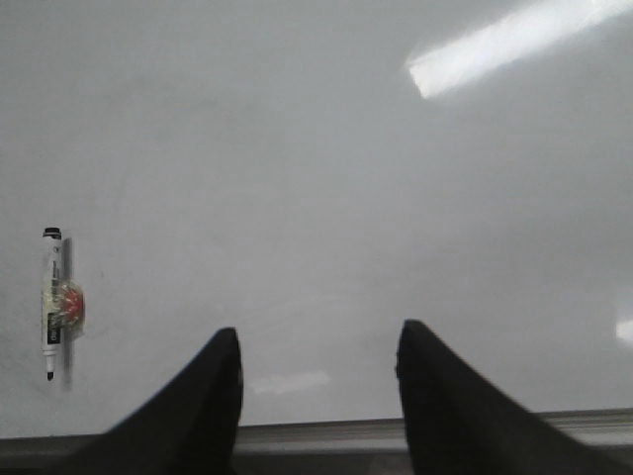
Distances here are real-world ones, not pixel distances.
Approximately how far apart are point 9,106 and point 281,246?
0.409 m

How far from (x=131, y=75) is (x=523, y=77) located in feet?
1.160

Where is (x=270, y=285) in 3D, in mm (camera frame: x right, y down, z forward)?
(-38, 44, 363)

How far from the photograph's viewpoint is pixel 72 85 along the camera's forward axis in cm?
50.6

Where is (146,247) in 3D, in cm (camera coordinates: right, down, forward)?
(-15.3, 1.8, 42.7)

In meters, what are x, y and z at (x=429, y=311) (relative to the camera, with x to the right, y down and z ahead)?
(0.068, 0.053, 0.304)

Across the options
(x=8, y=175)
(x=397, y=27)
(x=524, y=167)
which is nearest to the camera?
(x=524, y=167)

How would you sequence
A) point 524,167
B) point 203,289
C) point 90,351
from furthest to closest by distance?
point 90,351
point 203,289
point 524,167

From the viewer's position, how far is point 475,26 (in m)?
0.314

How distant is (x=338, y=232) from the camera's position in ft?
1.118

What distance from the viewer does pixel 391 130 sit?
0.332 meters

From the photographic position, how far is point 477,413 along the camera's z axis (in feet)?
0.252

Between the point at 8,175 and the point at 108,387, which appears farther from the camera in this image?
the point at 8,175

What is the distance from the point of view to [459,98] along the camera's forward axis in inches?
12.31

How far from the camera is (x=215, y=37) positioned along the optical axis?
42.3cm

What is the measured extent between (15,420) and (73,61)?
0.368 metres

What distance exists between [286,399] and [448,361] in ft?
0.897

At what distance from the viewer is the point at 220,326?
38.0 cm

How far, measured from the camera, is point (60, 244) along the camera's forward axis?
19.02 inches

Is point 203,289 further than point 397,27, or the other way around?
point 203,289

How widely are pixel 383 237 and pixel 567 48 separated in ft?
0.510

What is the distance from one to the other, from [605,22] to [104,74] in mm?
432

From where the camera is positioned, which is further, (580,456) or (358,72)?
(358,72)
